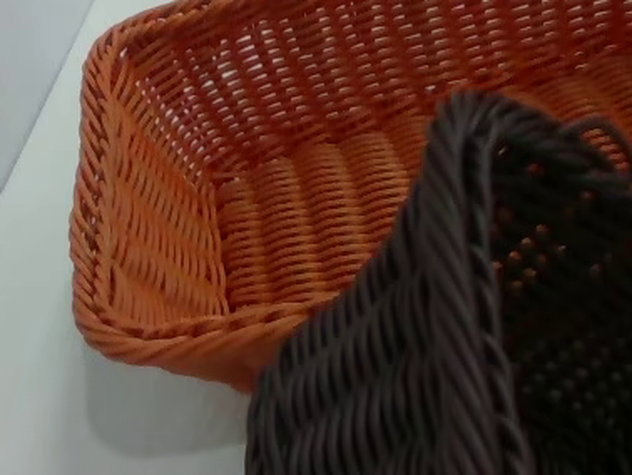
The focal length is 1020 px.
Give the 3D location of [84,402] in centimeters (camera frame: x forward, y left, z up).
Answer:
(48.0, 11.0, -7.9)

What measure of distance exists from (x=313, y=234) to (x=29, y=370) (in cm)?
15.8

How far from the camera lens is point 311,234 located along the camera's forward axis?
507 mm

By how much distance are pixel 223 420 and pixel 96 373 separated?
0.076m

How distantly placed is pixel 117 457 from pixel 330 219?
155mm

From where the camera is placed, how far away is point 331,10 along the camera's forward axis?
51.4 centimetres

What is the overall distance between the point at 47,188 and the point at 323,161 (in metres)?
0.166

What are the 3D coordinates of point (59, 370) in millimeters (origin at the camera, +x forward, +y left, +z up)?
(496, 127, -66)

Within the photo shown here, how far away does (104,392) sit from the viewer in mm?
480

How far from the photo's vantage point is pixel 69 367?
1.627 feet

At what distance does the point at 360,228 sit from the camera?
502mm

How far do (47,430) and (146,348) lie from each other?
0.423 ft

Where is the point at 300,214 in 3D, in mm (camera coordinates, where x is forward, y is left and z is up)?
(518, 8, 12)

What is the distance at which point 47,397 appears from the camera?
487mm

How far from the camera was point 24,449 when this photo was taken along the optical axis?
1.545ft

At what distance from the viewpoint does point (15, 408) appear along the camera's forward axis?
1.598 feet

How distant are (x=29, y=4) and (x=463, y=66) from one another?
0.905ft

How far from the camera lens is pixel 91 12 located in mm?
698
